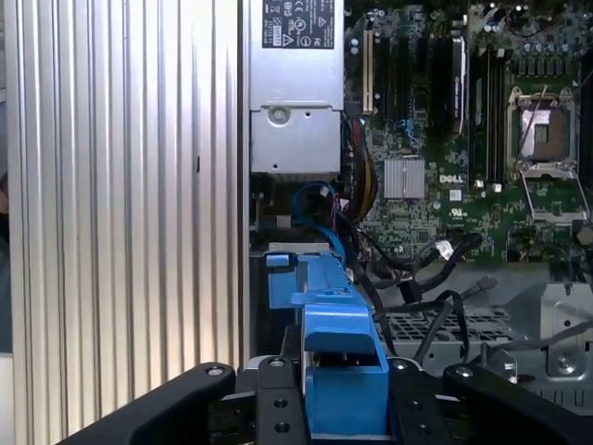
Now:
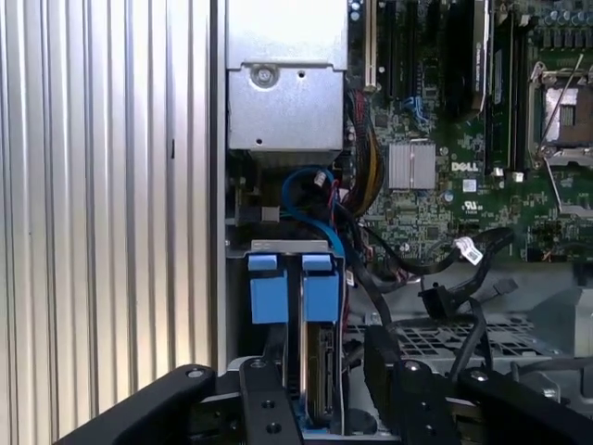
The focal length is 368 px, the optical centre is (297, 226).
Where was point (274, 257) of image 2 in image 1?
[287, 256]
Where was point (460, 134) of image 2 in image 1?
[447, 151]
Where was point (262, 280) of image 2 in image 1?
[277, 274]
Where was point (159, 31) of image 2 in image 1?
[187, 63]
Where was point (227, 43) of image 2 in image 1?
[250, 90]
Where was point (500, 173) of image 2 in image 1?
[481, 185]
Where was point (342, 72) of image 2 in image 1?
[339, 111]
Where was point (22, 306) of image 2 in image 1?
[71, 299]
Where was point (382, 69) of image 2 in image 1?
[377, 96]
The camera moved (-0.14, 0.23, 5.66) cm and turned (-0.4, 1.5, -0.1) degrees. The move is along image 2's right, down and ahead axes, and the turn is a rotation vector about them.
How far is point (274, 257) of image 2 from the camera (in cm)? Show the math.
Same point in image 1: (287, 256)
Lens distortion: small
Without the rotation = (287, 256) rotated by (0.4, -1.5, 0.1) degrees = (277, 253)
Parallax in y = 253 - 257 = -4 px, too small to triangulate
Depth by eye ~ 21.0 cm
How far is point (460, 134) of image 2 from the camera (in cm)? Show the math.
Same point in image 1: (447, 151)
Lens distortion: small
Without the rotation = (447, 151) rotated by (0.4, -1.5, 0.1) degrees = (436, 149)
Parallax in x = 436 - 460 = -24 px
Pixels from centre = 436 - 297 = 139 px
Depth = (focal length * move right - pixels from centre * move ahead) / parallax = (368 * (-0.14) - 139 * 5.66) / (-24) = (-51.52 - 786.74) / (-24) = -838.26 / (-24) = 34.9 cm
